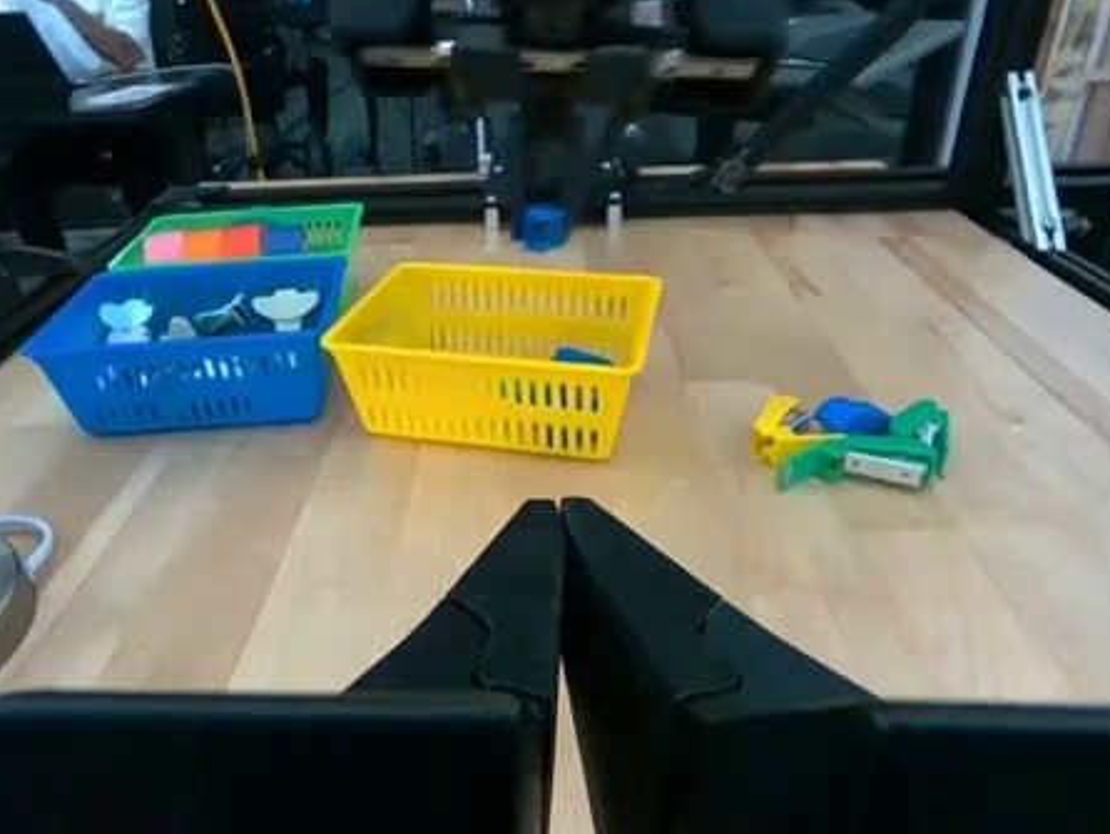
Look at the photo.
From this vantage point, how far off is the blue basket located at [247, 377]? (Unit: metres)
=> About 0.408 meters.
From the camera, how far is the yellow stapler? (Unit: metres)
=> About 0.364 meters.
How do the green basket located at [329, 222] and the yellow basket located at [479, 334] compare, which is closer to the camera?
=> The yellow basket.
Does the blue basket located at [247, 377] measure less than 0.3 meters from side to side? Answer yes or no.
=> Yes.
